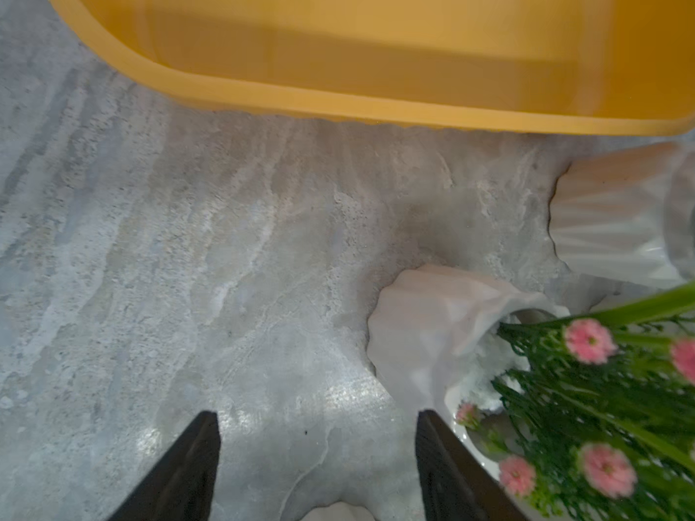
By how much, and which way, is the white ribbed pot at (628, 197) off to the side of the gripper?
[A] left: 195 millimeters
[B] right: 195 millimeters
B
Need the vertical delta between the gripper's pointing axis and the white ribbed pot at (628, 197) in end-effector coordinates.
Up: 15 millimeters.
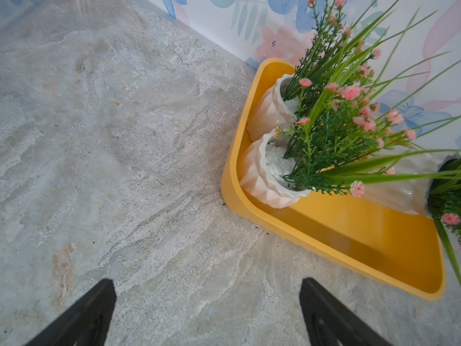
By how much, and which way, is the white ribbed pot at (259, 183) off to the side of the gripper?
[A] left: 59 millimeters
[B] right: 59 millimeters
B
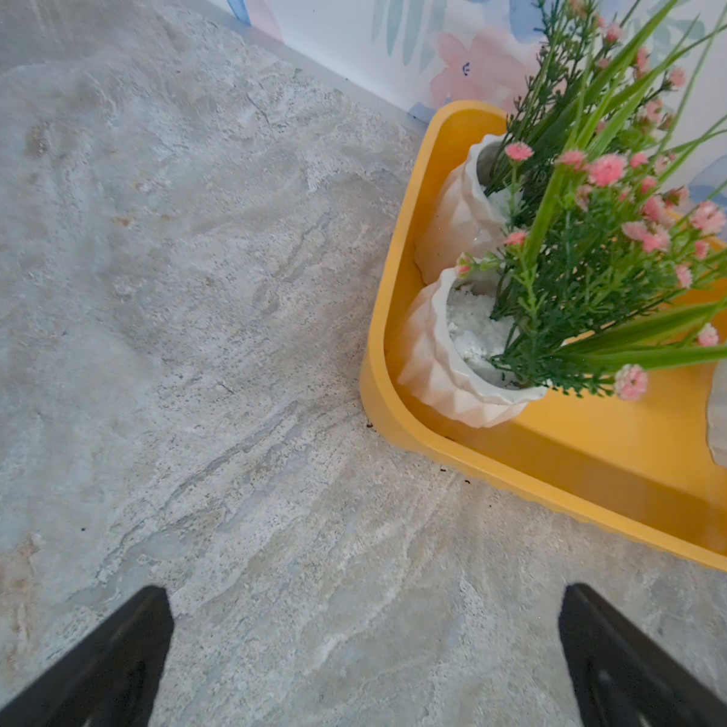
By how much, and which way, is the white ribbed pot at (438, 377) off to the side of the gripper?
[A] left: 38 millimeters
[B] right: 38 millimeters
B
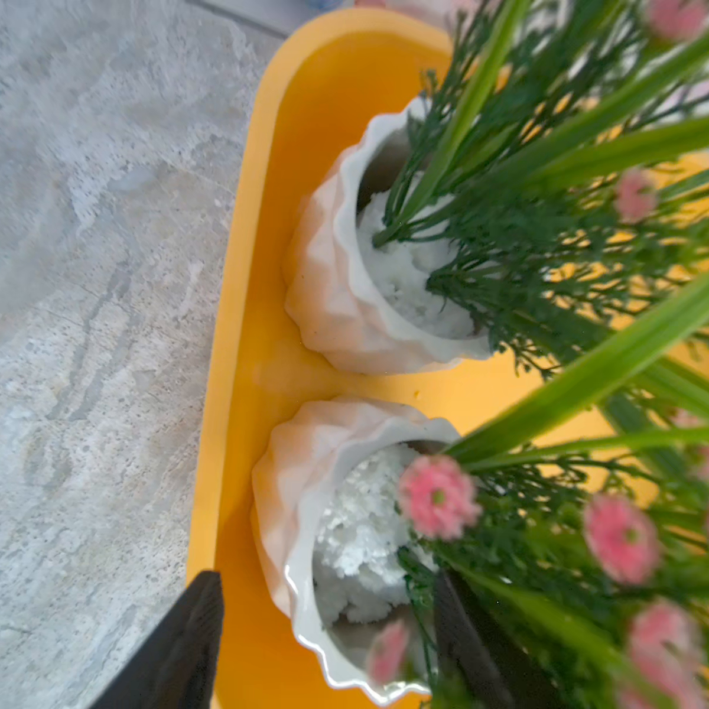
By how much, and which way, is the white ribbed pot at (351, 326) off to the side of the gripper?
Right: 8 millimeters.
